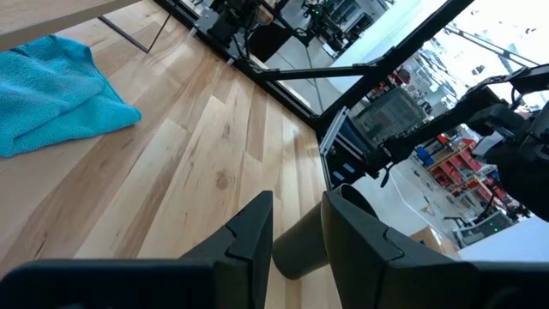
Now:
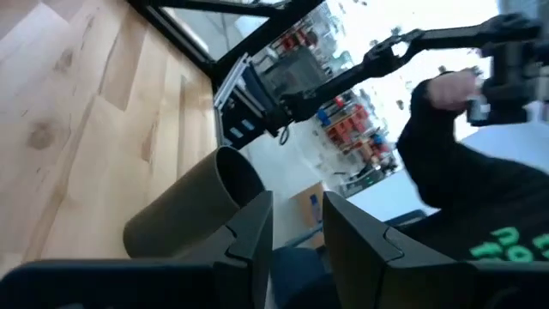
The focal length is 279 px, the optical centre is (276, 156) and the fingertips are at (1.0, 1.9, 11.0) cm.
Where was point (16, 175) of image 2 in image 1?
[214, 206]
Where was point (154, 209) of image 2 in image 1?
[287, 238]
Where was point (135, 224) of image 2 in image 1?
[275, 251]
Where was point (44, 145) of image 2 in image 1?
[224, 187]
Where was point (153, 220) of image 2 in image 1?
[288, 247]
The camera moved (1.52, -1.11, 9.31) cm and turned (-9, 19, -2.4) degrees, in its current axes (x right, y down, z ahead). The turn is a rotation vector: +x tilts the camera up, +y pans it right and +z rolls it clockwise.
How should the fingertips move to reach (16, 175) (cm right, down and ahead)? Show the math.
Match in image 1: (214, 206)
Lens distortion: small
Without the rotation = (214, 206) rotated by (9, -19, 2.4) degrees = (105, 160)
Parallax in x = 105 - 16 = 89 px
Pixels from centre = 105 - 276 = -171 px
Depth = (focal length * move right - pixels from centre * move ahead) / parallax = (279 * 1.52 - (-171) * 9.31) / 89 = (424.08 - (-1592.01)) / 89 = 2016.09 / 89 = 22.7 cm
Right of the camera ~ -21.5 cm
Down from the camera ~ 1.5 cm
From the fingertips = (right, down, depth) - fingertips = (-21.5, 1.5, 22.7) - (1.0, 1.9, 11.0) = (-22.5, -0.4, 11.7) cm
Would closing now pinch that exact spot? no
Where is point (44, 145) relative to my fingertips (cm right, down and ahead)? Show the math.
Match in image 1: (224, 187)
Lens distortion: small
Without the rotation = (224, 187) rotated by (9, -19, 2.4) degrees = (118, 139)
Parallax in x = 118 - 44 = 74 px
Pixels from centre = 118 - 276 = -158 px
Depth = (focal length * move right - pixels from centre * move ahead) / parallax = (279 * 1.52 - (-158) * 9.31) / 74 = (424.08 - (-1470.98)) / 74 = 1895.06 / 74 = 25.6 cm
Right of the camera ~ -21.7 cm
Down from the camera ~ -1.1 cm
From the fingertips = (right, down, depth) - fingertips = (-21.7, -1.1, 25.6) - (1.0, 1.9, 11.0) = (-22.7, -3.0, 14.6) cm
Would closing now pinch that exact spot? no
